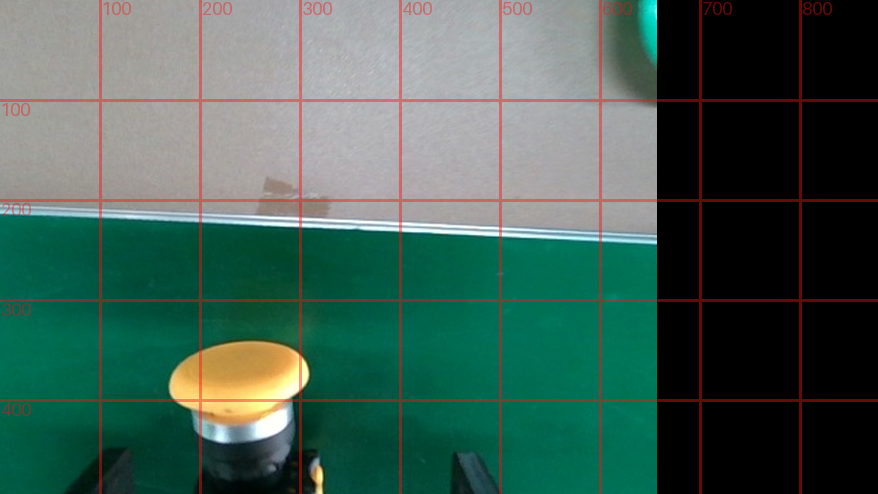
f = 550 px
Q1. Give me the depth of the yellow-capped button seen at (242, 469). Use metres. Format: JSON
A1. {"value_m": 0.142}

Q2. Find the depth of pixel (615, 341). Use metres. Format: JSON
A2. {"value_m": 0.166}

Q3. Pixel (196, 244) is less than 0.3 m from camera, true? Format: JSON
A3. {"value": true}

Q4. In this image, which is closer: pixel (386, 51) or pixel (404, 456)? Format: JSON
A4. {"value": "pixel (404, 456)"}

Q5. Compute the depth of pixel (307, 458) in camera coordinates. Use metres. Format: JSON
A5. {"value_m": 0.161}

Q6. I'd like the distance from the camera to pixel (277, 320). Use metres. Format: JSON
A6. {"value_m": 0.166}

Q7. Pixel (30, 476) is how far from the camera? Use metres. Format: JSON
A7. {"value_m": 0.173}

